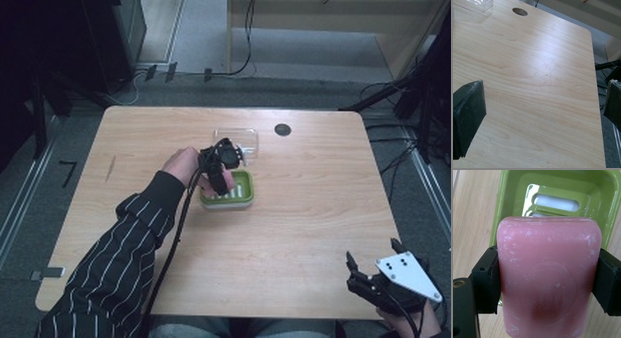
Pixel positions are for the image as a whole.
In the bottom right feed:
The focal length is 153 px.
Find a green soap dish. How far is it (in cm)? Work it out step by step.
Position in the image: (563, 191)
Edges: (496, 207), (617, 210)
Size in pixels = sqrt((617 - 496)^2 + (210 - 207)^2) = 121 px
Real size ≈ 9.1 cm
Distance from the camera = focal length * real size / size in pixels = 153 * 9.1 / 121 = 11.5 cm
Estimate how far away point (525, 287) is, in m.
0.080
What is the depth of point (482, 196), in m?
0.157
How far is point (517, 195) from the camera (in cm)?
13.3
